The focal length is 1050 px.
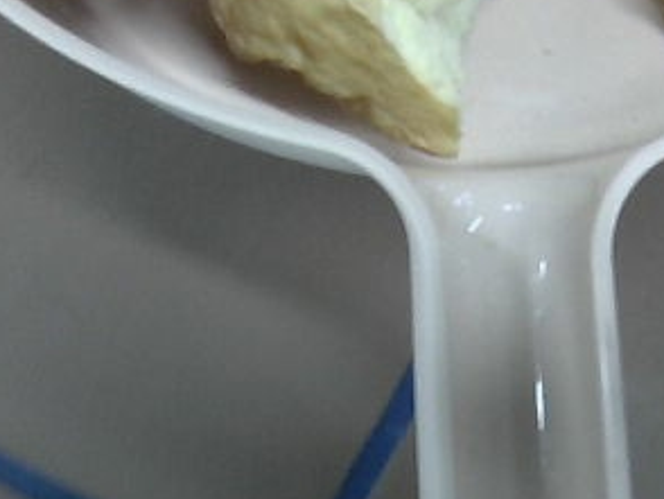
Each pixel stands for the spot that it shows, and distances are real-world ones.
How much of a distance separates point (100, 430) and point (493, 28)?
196 mm

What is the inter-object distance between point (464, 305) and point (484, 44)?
0.083 m

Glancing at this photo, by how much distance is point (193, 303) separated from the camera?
360 mm

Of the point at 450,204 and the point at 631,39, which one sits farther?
the point at 631,39

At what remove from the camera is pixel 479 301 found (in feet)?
0.517

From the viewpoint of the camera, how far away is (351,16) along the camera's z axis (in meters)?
0.206

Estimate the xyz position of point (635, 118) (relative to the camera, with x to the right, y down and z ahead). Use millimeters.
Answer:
(62, -27, 213)

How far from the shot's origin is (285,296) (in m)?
0.358

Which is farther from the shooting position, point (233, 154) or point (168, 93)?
point (233, 154)

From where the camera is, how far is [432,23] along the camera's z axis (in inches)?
8.35

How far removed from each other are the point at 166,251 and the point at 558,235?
22.6 cm

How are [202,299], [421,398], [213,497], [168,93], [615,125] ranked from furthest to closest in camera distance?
[202,299] > [213,497] > [615,125] > [168,93] > [421,398]

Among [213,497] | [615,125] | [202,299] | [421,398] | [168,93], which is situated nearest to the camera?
[421,398]

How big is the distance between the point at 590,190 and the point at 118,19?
0.357 ft

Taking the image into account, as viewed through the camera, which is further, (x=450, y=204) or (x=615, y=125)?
(x=615, y=125)

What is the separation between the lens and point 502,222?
0.530 ft

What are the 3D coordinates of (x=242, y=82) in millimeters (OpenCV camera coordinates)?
(-18, -34, 222)

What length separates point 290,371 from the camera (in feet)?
1.146

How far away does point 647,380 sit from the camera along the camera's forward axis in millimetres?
339

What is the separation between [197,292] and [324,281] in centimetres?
4.3

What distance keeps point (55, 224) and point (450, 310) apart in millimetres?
244

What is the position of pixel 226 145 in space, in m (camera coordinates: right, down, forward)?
(-0.036, -0.036, 0.378)

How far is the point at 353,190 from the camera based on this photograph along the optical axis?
1.211ft
